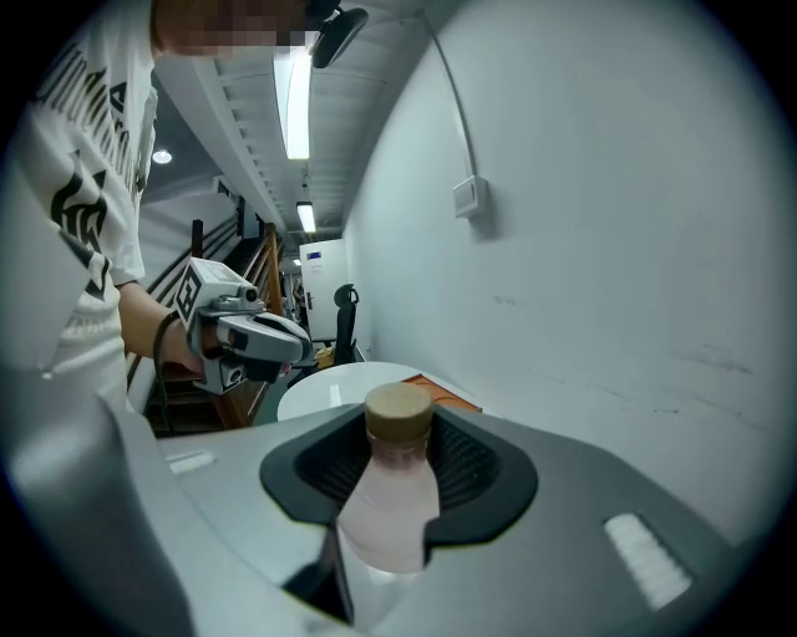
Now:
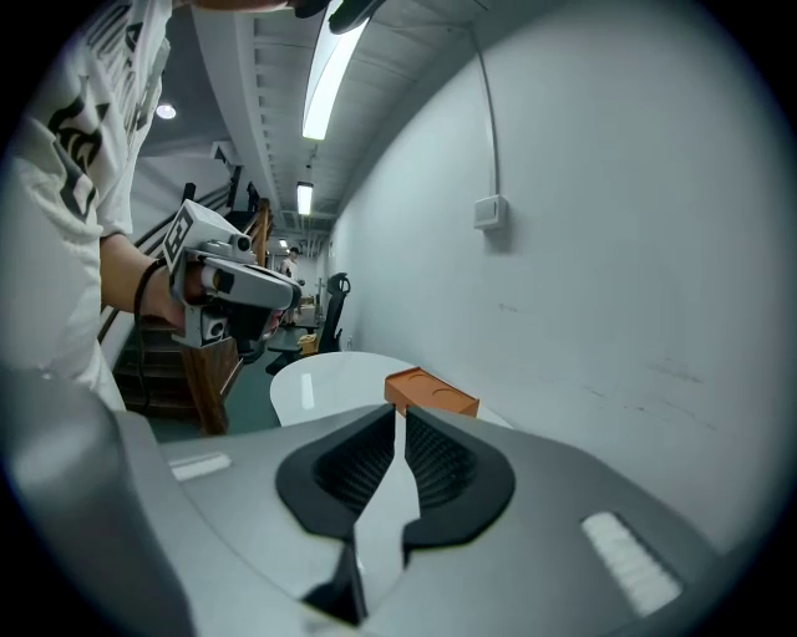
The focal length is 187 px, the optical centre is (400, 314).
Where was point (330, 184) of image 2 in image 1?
[328, 199]
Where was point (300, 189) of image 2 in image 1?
[301, 209]
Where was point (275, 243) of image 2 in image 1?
[290, 263]
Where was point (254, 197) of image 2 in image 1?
[262, 222]
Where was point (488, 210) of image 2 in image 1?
[467, 195]
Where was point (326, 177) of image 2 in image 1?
[323, 192]
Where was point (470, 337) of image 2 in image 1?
[471, 337]
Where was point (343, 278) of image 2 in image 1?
[350, 289]
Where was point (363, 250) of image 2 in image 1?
[367, 258]
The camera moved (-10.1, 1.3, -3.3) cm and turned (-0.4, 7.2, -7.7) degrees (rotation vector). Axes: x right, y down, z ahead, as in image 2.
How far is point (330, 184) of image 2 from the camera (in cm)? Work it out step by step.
Match in image 1: (328, 199)
Lens distortion: too large to triangulate
Depth by eye ≈ 267.0 cm
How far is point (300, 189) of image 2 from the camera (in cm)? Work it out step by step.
Match in image 1: (301, 209)
Lens distortion: too large to triangulate
Depth by eye ≈ 211.0 cm
